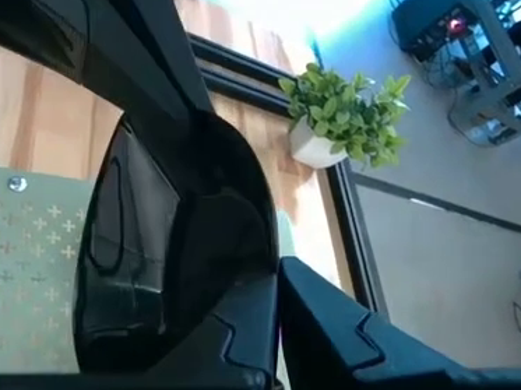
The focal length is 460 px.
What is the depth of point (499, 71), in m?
3.260
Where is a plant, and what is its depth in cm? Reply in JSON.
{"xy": [351, 116], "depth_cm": 55.9}
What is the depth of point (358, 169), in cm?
232.5
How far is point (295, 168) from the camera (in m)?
0.646
